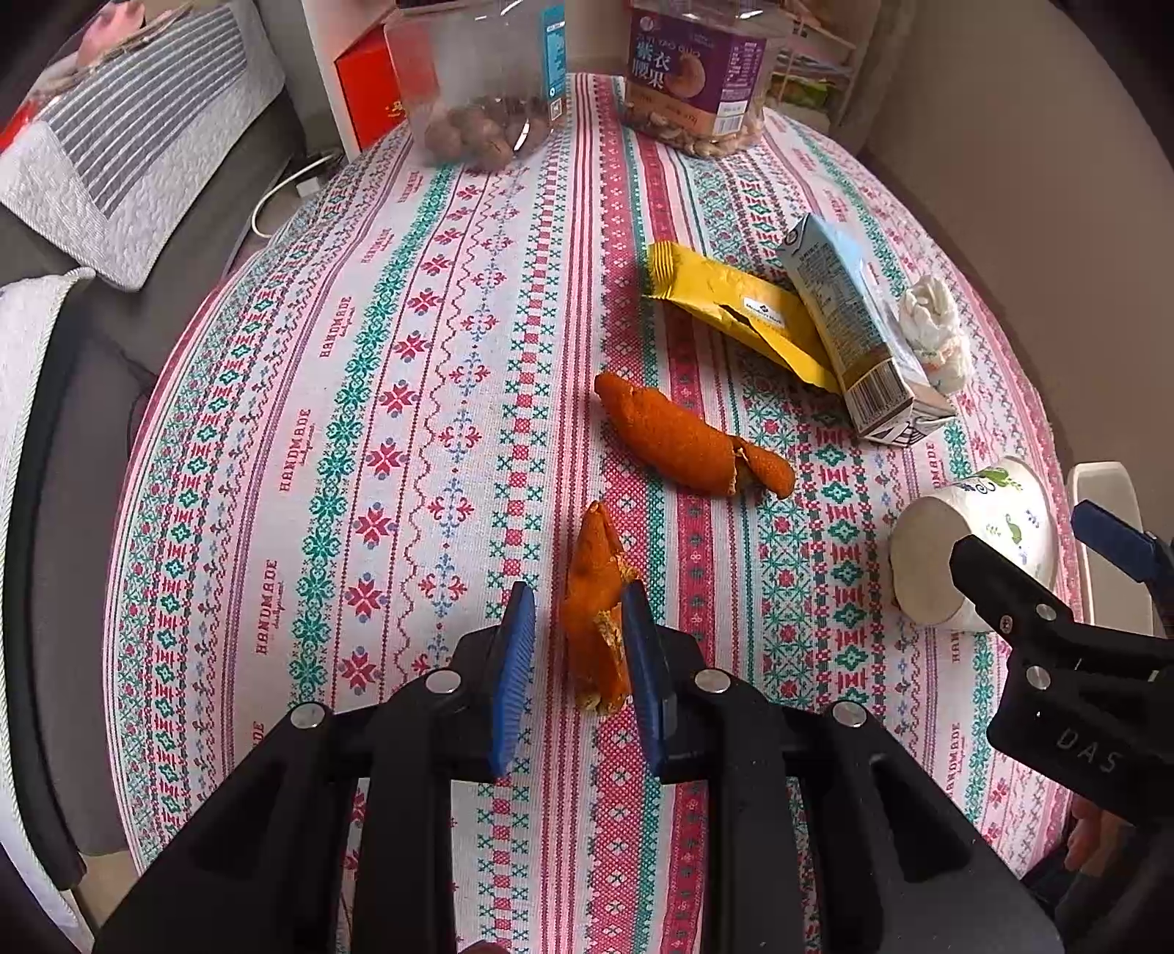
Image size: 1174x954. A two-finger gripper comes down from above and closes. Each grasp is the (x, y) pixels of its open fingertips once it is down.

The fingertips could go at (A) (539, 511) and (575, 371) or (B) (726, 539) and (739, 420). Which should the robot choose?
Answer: B

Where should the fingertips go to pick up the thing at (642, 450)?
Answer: [[660, 503], [704, 413]]

